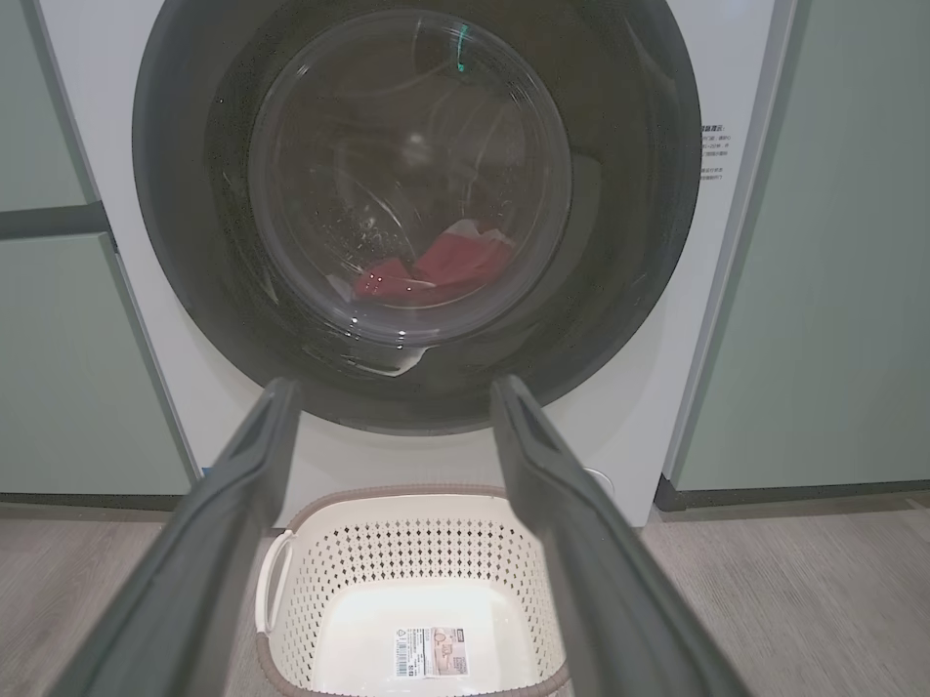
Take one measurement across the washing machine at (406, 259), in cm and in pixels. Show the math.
Physical size ≈ 64.0 cm
Opposite edges: (122, 259), (725, 259)
Size in the image = 725 − 122 = 603 px
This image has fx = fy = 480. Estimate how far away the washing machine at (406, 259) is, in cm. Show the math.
Depth = focal length × physical size / size in the image = 480 × 64.0 / 603 = 50.9 cm
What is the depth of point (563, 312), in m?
0.48
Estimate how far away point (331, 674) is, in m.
0.56
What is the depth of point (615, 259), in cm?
45.1
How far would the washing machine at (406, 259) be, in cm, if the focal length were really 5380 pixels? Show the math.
Depth = focal length × physical size / size in the image = 5380 × 64.0 / 603 = 571.0 cm
